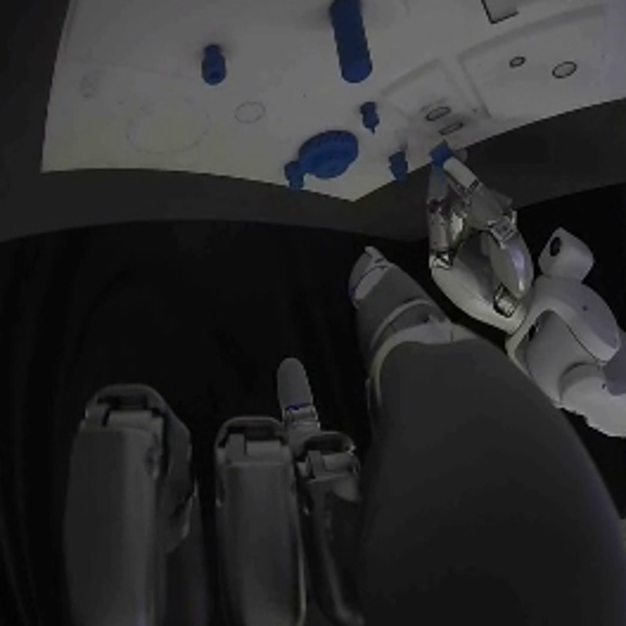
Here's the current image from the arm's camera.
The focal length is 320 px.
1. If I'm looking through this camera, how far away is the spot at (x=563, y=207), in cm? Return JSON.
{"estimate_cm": 96.2}
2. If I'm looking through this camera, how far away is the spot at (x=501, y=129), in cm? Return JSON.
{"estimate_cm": 31.5}
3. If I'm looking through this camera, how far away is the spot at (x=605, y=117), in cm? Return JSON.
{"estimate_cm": 26.1}
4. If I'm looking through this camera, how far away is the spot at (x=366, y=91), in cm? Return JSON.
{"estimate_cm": 25.0}
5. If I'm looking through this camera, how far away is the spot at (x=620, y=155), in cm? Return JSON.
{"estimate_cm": 35.2}
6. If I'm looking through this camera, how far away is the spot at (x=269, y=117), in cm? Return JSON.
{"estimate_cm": 26.0}
